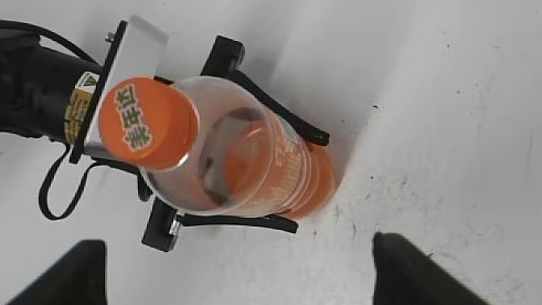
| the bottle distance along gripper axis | 9.0 cm. |
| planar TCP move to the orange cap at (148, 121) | 2.9 cm left, then 1.2 cm up. |
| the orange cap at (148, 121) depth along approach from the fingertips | 7.2 cm. |
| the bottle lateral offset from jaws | 1.0 cm left. |
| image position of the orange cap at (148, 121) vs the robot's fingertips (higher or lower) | Higher. |
